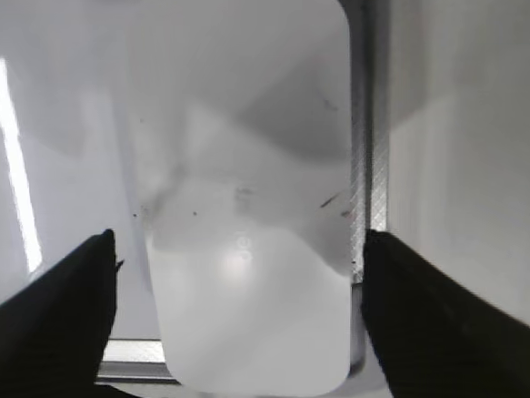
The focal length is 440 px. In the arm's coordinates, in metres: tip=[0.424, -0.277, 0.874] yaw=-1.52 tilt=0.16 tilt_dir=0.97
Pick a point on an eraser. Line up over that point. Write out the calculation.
Eraser: pixel (245, 194)
Going straight down, the gripper lands at: (243, 228)
Error right in the image: about 0.000 m
Error up in the image: about 0.011 m
Image right, in the arm's axes = (cos(yaw), sin(yaw)) = (cos(-1.52), sin(-1.52)) = (0.051, -0.999)
Image up, in the arm's axes = (-sin(yaw), cos(yaw)) = (0.999, 0.051)
Move = error right * image right + error up * image up = 0.000 * (0.051, -0.999) + 0.011 * (0.999, 0.051) = (0.011, 0.001) m
Target = tip + move = (0.424, -0.277) + (0.011, 0.001) = (0.435, -0.276) m
Length of the move = sqrt(0.011^2 + 0.001^2) = 0.011 m
Lined up before the move (within 0.02 m)? 0.011 < 0.02, so yes
